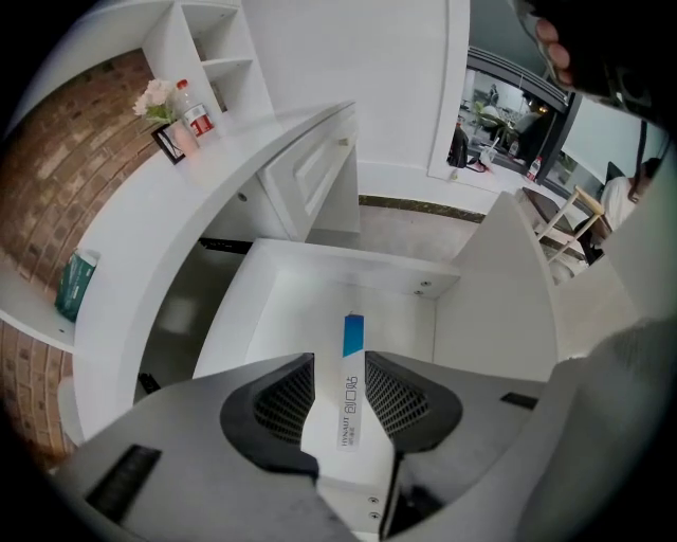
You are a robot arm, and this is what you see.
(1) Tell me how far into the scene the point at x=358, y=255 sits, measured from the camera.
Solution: 0.201 m
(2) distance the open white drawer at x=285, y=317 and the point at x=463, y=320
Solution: 0.251 m
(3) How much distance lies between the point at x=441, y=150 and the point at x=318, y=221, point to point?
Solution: 0.896 m
